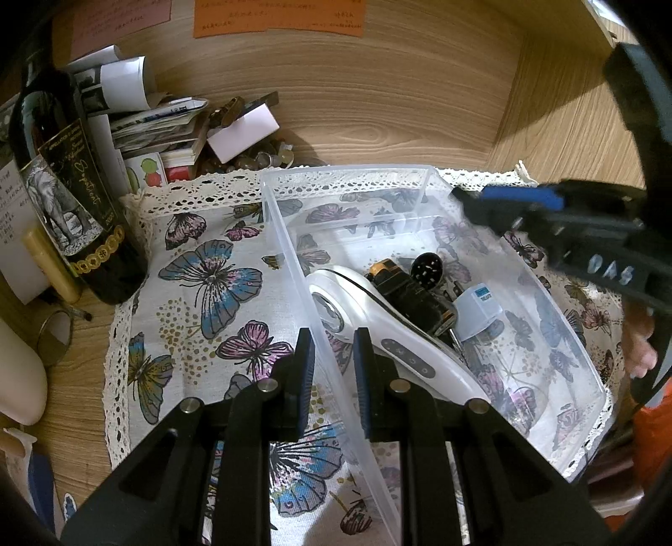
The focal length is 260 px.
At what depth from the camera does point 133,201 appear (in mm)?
179

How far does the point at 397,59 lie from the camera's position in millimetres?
259

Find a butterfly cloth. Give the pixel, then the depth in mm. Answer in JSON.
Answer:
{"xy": [209, 276], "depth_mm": 198}

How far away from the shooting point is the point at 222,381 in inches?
5.75

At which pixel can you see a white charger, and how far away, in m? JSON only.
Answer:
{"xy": [479, 308], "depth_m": 0.165}

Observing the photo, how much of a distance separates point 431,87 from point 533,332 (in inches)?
14.27

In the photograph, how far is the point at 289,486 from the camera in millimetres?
105

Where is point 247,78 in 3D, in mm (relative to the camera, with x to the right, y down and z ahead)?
(-107, -232, 232)

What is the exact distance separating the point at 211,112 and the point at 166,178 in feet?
0.359

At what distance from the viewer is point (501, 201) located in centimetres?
11.7

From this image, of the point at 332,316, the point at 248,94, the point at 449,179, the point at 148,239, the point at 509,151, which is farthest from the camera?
the point at 509,151

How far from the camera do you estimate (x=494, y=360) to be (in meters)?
0.176

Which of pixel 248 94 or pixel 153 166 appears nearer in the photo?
pixel 153 166

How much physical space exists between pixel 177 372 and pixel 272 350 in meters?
0.072

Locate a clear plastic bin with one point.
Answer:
[348,174]

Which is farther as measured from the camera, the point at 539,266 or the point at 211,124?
the point at 539,266

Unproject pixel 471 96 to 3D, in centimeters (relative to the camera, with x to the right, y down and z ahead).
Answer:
(23.3, -30.0, 32.2)

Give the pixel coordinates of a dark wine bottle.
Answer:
(71, 201)

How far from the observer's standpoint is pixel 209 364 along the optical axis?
15.2 centimetres

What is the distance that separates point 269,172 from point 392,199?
0.122 metres

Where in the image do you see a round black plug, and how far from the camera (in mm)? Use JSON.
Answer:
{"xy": [430, 266], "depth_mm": 210}

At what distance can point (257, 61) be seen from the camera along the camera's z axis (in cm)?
21.9

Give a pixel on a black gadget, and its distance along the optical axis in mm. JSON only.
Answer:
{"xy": [412, 294], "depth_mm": 184}
